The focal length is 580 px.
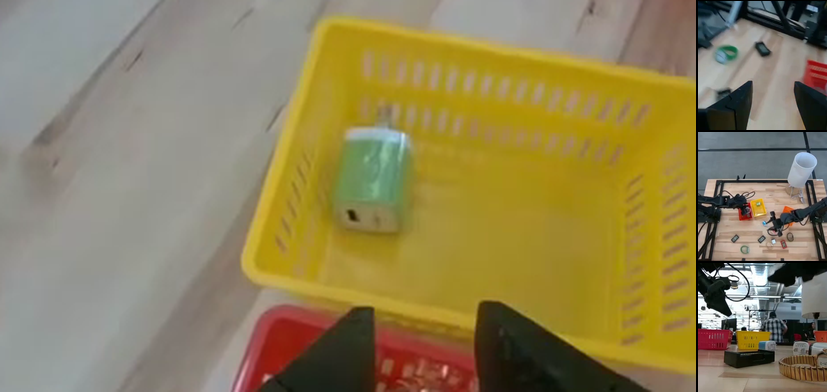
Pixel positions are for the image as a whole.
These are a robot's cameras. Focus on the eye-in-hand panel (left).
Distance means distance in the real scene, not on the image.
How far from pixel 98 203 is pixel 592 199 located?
8.59 inches

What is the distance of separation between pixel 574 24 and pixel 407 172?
14.2 centimetres

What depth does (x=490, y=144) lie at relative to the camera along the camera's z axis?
0.846 ft

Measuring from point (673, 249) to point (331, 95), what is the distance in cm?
14.2

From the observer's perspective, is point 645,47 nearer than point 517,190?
No

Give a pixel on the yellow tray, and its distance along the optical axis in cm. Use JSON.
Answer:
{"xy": [673, 226], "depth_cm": 20.3}

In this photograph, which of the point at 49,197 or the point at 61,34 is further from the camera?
the point at 61,34

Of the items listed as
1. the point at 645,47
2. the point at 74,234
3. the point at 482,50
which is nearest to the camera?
the point at 482,50

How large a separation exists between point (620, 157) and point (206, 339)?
188 mm

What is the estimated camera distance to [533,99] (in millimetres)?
234

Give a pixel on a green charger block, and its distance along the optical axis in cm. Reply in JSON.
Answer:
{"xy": [373, 182], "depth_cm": 22.4}

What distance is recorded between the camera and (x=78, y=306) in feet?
0.772

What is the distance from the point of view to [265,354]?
0.171m

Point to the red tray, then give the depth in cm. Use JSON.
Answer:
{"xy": [281, 337], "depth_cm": 17.4}

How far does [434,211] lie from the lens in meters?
0.251

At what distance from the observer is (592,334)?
0.734ft

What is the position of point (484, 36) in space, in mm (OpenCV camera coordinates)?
(71, -82, 299)

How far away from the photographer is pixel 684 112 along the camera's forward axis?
21.5 cm

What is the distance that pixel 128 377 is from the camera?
0.221 m

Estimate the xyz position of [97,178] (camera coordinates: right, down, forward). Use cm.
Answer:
(-11.2, -0.8, 26.3)
